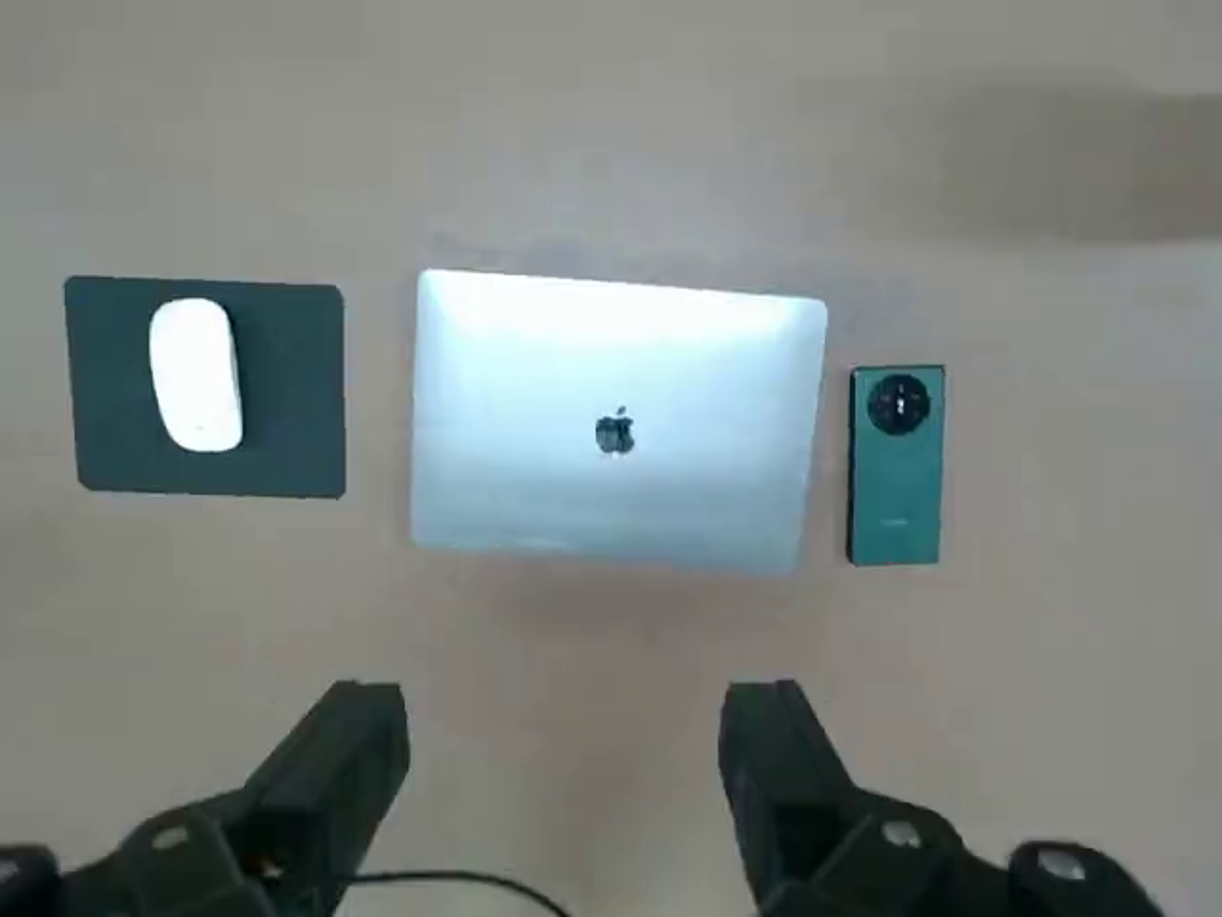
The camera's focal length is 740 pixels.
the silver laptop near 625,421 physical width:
20.7 cm
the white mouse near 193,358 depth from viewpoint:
53.3 cm
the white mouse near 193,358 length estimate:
11.4 cm
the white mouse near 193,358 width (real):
5.9 cm
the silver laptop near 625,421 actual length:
30.2 cm
